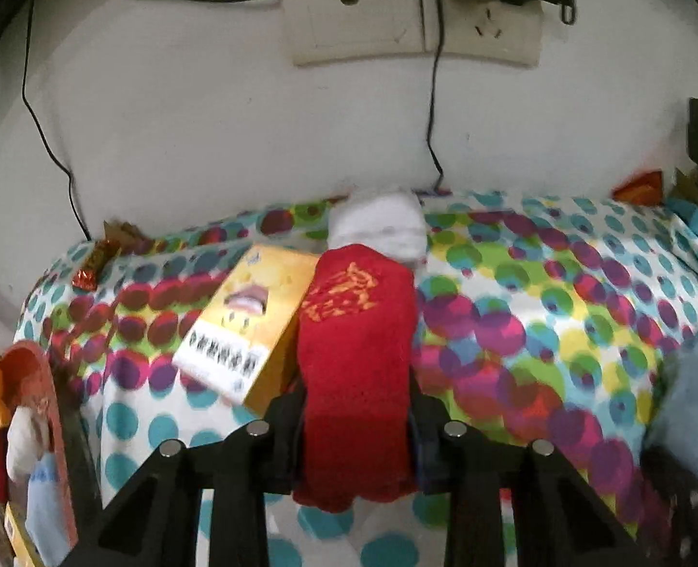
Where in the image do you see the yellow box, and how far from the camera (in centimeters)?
[249, 321], 13.6 centimeters

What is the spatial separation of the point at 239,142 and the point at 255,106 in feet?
0.106

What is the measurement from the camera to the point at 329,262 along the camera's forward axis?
0.122 meters

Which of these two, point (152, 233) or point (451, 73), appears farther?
point (152, 233)

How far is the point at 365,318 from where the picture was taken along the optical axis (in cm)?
9.8

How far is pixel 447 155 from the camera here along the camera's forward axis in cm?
20.8

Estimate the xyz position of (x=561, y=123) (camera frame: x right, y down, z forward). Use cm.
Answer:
(17.2, -13.3, 17.0)

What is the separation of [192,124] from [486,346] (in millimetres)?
251

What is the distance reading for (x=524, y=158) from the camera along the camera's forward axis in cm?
20.1

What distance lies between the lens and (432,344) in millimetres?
149

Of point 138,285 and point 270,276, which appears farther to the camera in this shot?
point 138,285

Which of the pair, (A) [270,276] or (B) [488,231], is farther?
(B) [488,231]

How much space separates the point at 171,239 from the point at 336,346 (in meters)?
0.235

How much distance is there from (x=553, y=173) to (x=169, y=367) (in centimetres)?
33.8

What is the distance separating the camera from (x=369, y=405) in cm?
7.9

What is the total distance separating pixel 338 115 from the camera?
0.610 feet

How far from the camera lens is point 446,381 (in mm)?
135

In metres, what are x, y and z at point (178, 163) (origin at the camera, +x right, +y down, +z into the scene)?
(-0.144, -0.102, 0.206)

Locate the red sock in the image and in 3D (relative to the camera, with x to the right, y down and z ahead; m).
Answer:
(356, 346), at (0.002, 0.020, 0.092)
